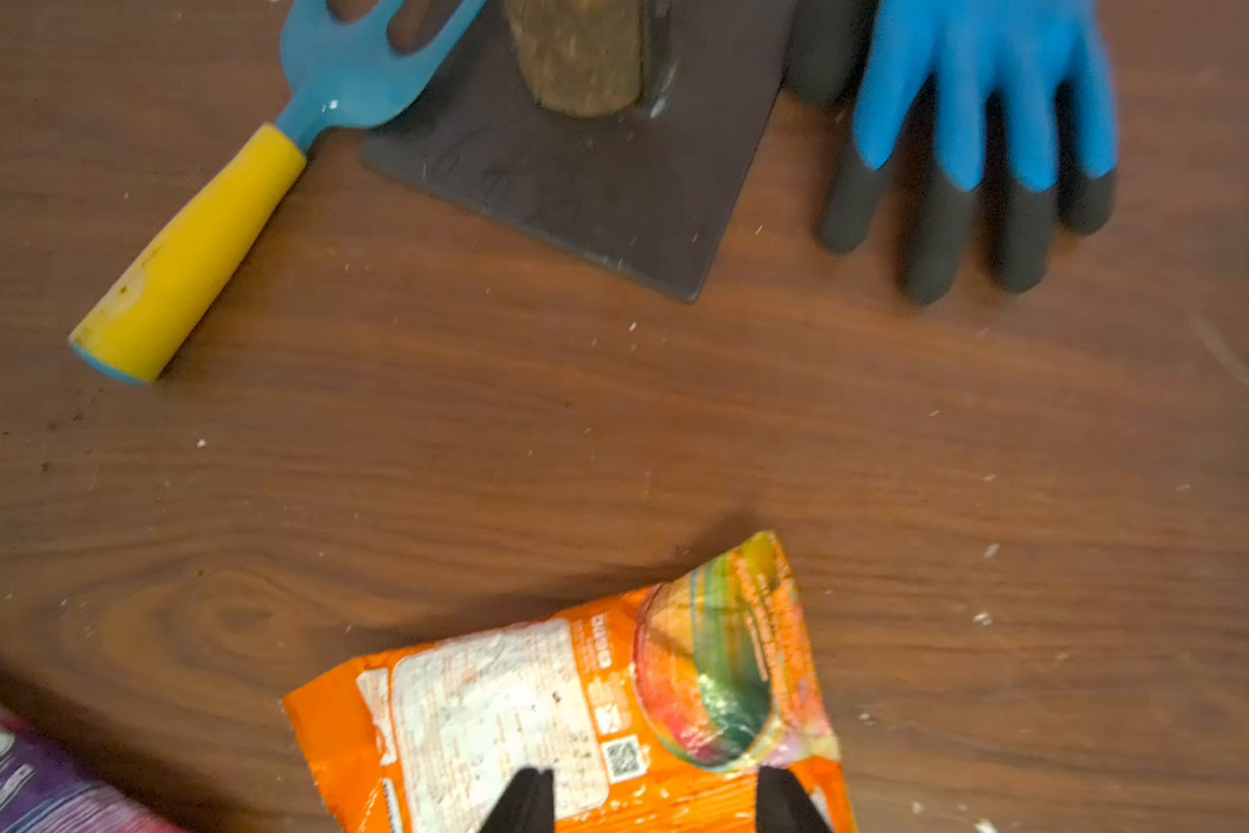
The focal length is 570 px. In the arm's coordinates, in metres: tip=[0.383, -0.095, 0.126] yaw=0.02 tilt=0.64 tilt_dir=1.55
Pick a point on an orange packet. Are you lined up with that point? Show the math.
Orange packet: at (659, 691)
Spot straight below the gripper: (639, 673)
Offset right in the image ≈ 0.006 m
Offset up in the image ≈ -0.005 m
Image right, in the arm's axes = (cos(yaw), sin(yaw)) = (cos(0.02), sin(0.02)) = (1.000, 0.020)
Image up, in the arm's axes = (-sin(yaw), cos(yaw)) = (-0.020, 1.000)
Move = offset right × image right + offset up × image up = 0.006 × (1.000, 0.020) + (-0.005) × (-0.020, 1.000) = (0.006, -0.005) m
Goal = tip + move = (0.383, -0.095) + (0.006, -0.005) = (0.389, -0.100) m
Distance to move = √(0.006² + (-0.005)²) = 0.008 m
Lined up (within 0.02 m)? 0.008 < 0.02, so yes
